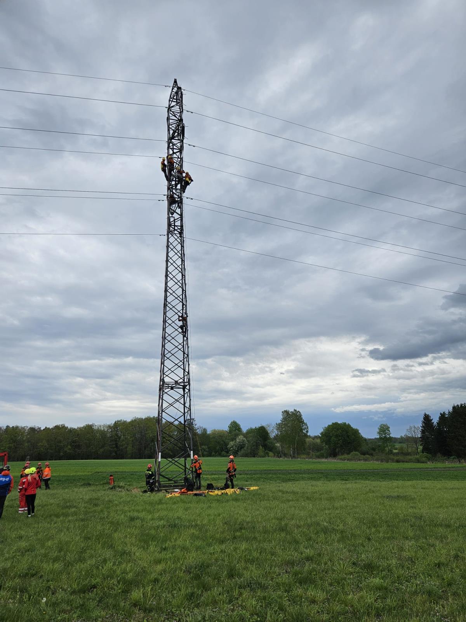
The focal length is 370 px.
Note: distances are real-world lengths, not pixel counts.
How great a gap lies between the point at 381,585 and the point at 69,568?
6.88m

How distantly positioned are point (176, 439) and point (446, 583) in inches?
808

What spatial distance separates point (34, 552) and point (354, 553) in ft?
27.2

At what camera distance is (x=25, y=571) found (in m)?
8.29

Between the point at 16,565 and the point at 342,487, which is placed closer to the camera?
the point at 16,565

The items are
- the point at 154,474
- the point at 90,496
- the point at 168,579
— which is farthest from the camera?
the point at 154,474

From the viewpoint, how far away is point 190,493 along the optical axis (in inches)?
842

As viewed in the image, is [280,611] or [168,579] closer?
[280,611]

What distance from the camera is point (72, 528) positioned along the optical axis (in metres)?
12.3

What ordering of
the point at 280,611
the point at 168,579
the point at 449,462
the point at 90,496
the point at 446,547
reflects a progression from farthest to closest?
the point at 449,462 > the point at 90,496 > the point at 446,547 > the point at 168,579 > the point at 280,611

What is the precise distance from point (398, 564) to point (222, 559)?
13.8 ft

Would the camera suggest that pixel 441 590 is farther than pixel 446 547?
No

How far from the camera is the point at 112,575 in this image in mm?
8070

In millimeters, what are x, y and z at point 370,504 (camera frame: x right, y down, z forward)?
(6382, 8974, 17078)

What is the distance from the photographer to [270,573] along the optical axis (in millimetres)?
8273

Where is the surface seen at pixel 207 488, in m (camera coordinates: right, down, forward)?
(-1.58, 11.13, 23.19)

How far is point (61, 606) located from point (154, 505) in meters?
11.2

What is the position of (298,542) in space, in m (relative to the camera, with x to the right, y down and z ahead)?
(1.89, 6.66, 10.62)

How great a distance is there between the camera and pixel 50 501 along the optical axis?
19.4 metres

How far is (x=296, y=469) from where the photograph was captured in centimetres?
5547

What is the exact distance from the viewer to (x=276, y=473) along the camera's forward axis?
44.4 m

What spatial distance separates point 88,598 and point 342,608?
4784mm

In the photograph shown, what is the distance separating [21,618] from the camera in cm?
627
